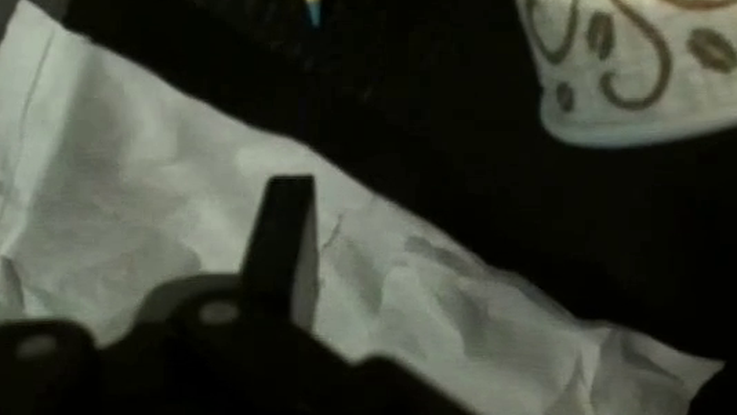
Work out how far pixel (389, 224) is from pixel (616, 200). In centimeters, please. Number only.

5.8

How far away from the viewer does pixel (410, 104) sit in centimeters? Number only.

24.1

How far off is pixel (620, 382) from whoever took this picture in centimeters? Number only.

26.2

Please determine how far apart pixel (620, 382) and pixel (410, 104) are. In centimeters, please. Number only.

9.0

